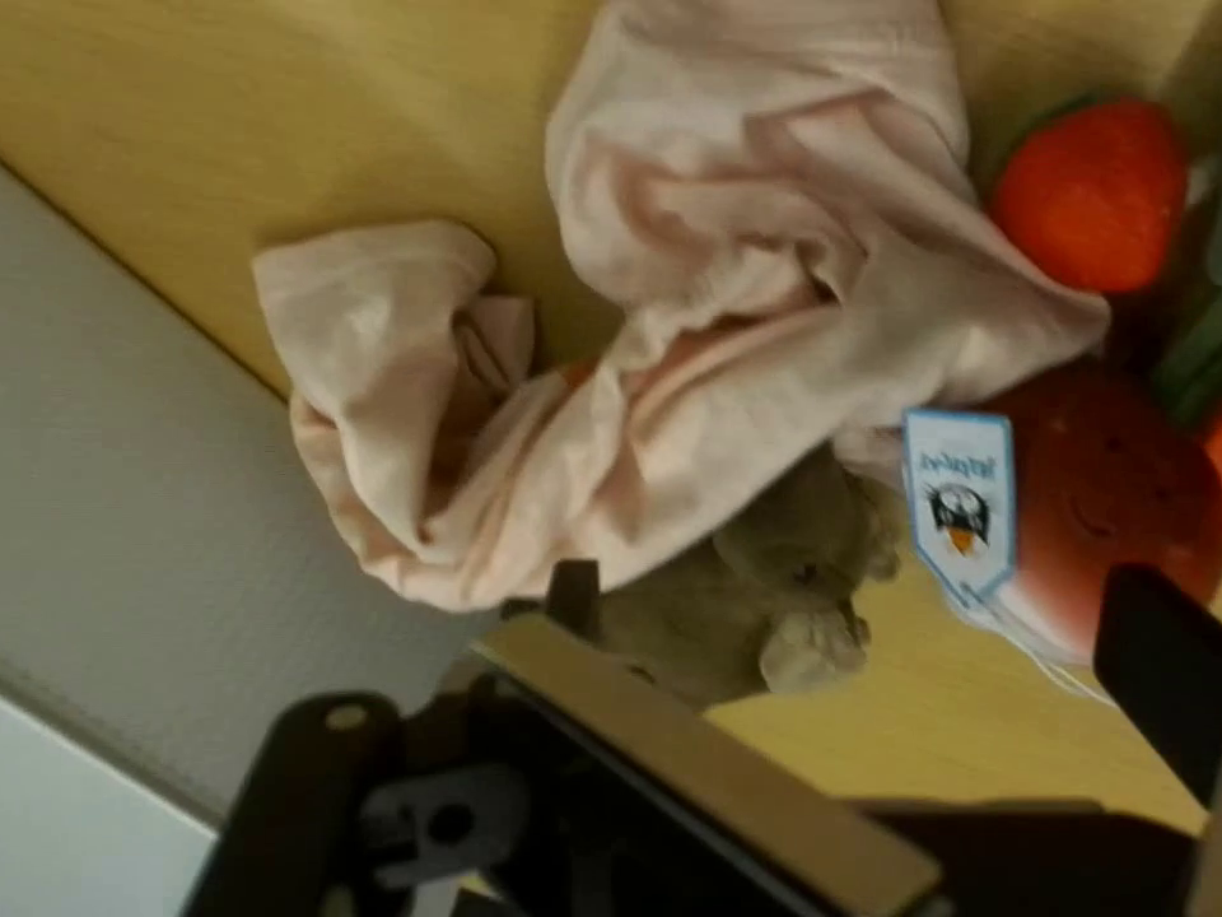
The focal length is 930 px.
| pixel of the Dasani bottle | Not visible |
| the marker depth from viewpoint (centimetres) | Not in this picture |
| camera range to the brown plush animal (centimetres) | 30.8 |
